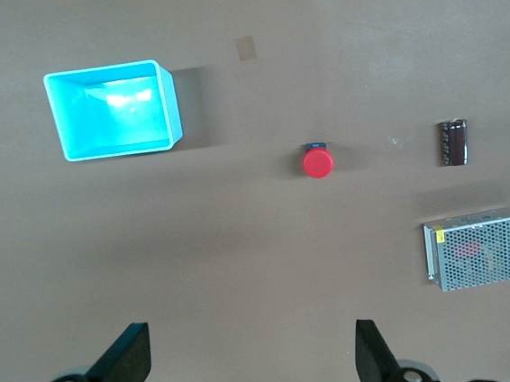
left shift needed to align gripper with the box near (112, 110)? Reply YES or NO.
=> YES
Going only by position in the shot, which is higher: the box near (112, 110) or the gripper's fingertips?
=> The box near (112, 110).
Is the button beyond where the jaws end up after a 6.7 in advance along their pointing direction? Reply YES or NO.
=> YES
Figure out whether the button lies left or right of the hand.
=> Right.
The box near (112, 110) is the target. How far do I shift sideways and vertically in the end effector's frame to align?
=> Left by 9.0 in, up by 6.2 in.
